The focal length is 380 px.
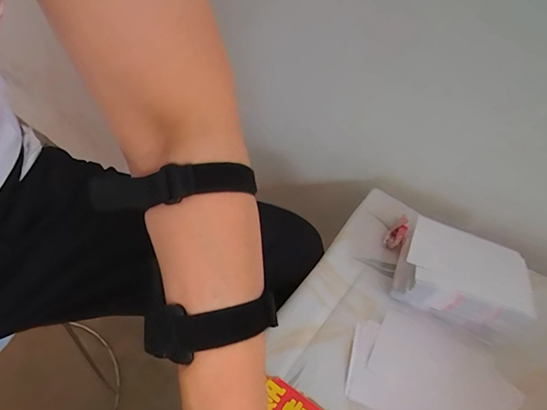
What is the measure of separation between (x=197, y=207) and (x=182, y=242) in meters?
0.023

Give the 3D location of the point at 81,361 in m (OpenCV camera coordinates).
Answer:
(-0.402, 0.328, 0.773)

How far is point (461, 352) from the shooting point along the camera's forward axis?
1.291ft

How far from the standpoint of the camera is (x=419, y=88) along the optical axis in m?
0.312

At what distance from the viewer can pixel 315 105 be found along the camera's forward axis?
402 mm

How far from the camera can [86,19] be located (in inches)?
6.82

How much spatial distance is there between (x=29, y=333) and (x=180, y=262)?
0.766 m

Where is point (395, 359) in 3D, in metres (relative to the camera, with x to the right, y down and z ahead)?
(0.117, 0.150, 0.385)

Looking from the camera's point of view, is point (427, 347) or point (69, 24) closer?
point (69, 24)

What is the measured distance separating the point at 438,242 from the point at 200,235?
30.5 centimetres

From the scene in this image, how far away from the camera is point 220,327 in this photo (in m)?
0.221

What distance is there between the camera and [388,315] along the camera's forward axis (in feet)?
1.363

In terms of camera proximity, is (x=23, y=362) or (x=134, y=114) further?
(x=23, y=362)

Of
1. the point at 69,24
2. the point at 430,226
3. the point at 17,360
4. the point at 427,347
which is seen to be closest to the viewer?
the point at 69,24

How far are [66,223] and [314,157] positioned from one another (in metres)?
0.314

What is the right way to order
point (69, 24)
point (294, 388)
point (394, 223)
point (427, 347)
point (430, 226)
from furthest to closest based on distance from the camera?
point (394, 223) → point (430, 226) → point (427, 347) → point (294, 388) → point (69, 24)

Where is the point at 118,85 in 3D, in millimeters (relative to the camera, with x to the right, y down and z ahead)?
(-82, -64, 197)

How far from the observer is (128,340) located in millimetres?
795

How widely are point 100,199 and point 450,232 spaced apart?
395 mm

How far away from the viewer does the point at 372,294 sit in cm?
43.0

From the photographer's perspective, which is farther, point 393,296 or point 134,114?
point 393,296

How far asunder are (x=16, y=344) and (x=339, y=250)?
2.383 feet

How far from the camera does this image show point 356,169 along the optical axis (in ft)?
1.827
